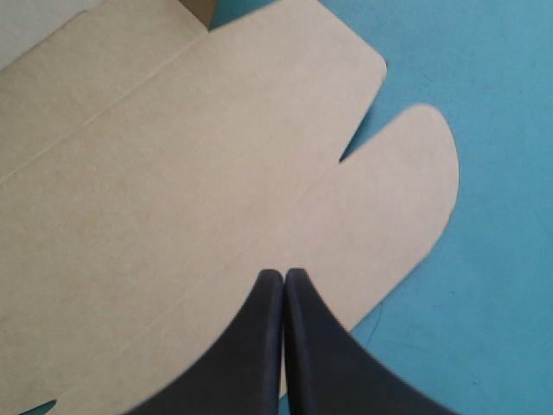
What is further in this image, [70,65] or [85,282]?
[70,65]

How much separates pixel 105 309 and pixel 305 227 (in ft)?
0.534

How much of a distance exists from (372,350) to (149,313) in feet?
0.550

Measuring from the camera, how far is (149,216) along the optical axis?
1.123ft

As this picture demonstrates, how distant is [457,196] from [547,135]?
0.112 meters

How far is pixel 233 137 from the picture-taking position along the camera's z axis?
37.7 cm

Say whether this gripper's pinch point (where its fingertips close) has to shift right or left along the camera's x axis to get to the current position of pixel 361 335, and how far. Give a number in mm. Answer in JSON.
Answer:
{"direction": "right", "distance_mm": 64}

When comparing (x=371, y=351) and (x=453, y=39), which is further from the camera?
(x=453, y=39)

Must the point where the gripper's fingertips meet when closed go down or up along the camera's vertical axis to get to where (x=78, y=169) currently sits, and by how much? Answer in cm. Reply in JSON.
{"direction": "up", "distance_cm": 4.7}

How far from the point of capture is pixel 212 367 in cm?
7.3

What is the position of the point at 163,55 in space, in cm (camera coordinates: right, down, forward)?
(-10.6, -12.4, 40.5)

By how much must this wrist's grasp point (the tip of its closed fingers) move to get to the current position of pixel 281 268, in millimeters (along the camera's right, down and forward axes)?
(3, 32, 213)

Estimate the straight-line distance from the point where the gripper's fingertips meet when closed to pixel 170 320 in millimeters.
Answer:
215

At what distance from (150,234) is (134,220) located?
0.018 m

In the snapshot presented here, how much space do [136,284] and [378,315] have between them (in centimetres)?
18.5

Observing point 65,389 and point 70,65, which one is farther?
point 70,65

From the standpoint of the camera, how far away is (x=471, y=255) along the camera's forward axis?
0.350 metres

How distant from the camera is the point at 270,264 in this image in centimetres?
33.5

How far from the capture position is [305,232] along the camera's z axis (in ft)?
1.148

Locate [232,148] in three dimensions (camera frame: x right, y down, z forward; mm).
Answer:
(-38, -34, 373)

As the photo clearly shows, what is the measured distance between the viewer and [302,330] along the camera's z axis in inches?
3.40

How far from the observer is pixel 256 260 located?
335 millimetres

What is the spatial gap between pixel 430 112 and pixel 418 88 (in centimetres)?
2.9

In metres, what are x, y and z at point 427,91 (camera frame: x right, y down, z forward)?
(0.147, -0.093, 0.416)

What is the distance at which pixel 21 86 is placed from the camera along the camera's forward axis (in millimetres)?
384
